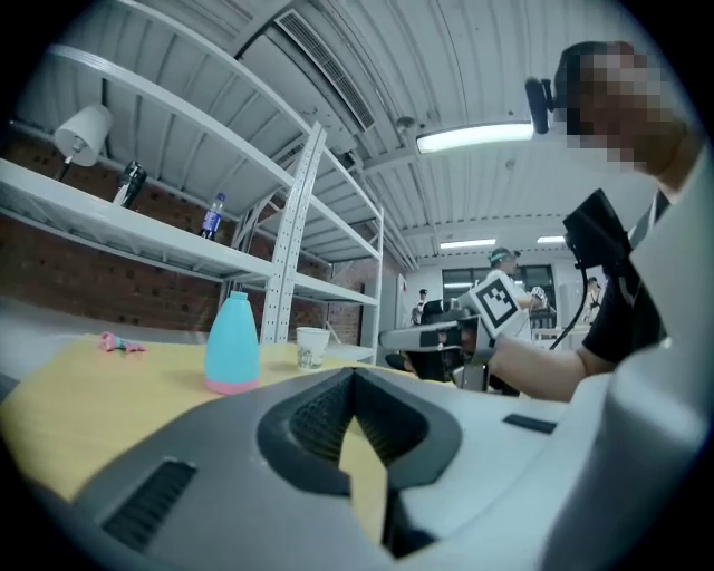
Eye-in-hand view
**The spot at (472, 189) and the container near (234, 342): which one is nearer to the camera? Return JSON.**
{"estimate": "container near (234, 342)"}

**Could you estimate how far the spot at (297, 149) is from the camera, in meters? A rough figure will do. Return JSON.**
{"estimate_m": 1.41}

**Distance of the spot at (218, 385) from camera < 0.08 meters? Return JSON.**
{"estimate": false}

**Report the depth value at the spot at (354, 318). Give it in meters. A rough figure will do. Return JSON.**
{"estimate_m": 2.38}

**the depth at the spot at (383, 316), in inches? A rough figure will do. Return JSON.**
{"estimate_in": 90}

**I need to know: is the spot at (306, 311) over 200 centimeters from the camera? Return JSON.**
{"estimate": false}

